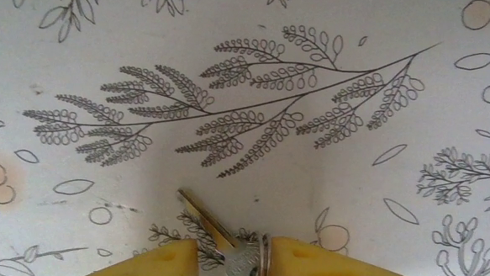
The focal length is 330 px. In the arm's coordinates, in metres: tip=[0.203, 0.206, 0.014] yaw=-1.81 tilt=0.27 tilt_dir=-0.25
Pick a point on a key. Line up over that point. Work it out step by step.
Key: at (239, 265)
Spot straight below the gripper: (234, 247)
Gap right in the image ≈ 0.001 m
Gap up in the image ≈ -0.006 m
Image right, in the arm's axes = (cos(yaw), sin(yaw)) = (cos(-1.81), sin(-1.81)) = (-0.237, -0.972)
Image up, in the arm's axes = (-sin(yaw), cos(yaw)) = (0.972, -0.237)
Move = gap right × image right + gap up × image up = 0.001 × (-0.237, -0.972) + (-0.006) × (0.972, -0.237) = (-0.006, 0.000) m
Target = tip + move = (0.203, 0.206) + (-0.006, 0.000) = (0.197, 0.206) m
Length of the move = √((-0.006)² + 0.000²) = 0.006 m
Lined up before the move (within 0.02 m)? 0.006 < 0.02, so yes
